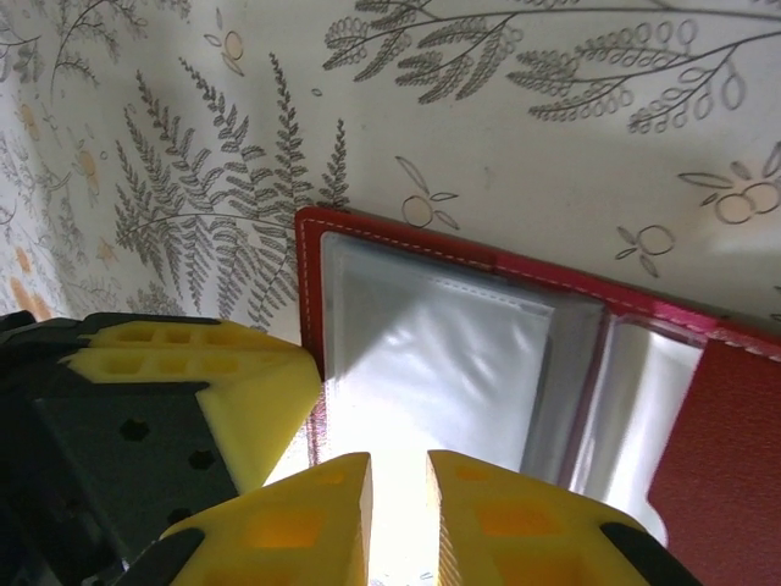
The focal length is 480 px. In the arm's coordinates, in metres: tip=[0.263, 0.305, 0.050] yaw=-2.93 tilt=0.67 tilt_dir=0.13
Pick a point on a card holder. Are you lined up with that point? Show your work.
Card holder: at (732, 427)
Where the gripper would land, going straight down: (463, 413)
Offset right in the picture ≈ 0.049 m
Offset up in the picture ≈ 0.014 m (measured in the arm's xy plane; from this camera angle, the point appears below the landing spot)
Picture right, in the arm's axes = (cos(yaw), sin(yaw)) = (cos(-2.93), sin(-2.93)) = (-0.978, -0.210)
Picture up, in the arm's axes = (-sin(yaw), cos(yaw)) = (0.210, -0.978)
Move = offset right × picture right + offset up × picture up = 0.049 × (-0.978, -0.210) + 0.014 × (0.210, -0.978) = (-0.045, -0.024) m
New position = tip + move = (0.263, 0.305) + (-0.045, -0.024) = (0.218, 0.281) m
Length of the move = √((-0.045)² + (-0.024)²) = 0.051 m
Lined up (within 0.02 m)? 0.051 ≥ 0.02, so no
